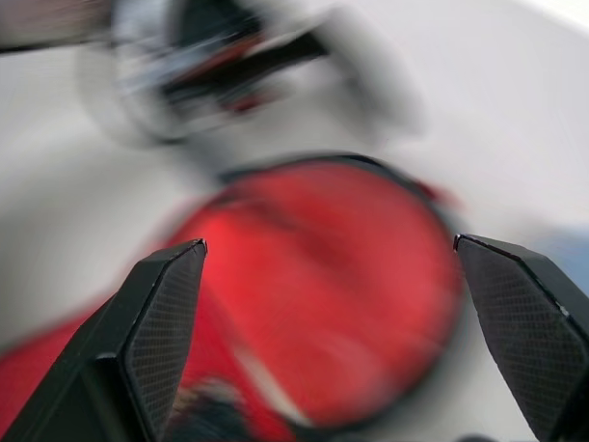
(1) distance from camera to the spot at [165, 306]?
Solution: 75 millimetres
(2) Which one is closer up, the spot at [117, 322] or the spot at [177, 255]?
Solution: The spot at [117, 322]
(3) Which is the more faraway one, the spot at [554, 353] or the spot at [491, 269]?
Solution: The spot at [491, 269]
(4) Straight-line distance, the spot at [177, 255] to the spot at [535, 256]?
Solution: 77 millimetres
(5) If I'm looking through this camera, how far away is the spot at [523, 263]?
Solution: 77 millimetres
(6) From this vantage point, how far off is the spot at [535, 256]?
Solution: 80 millimetres
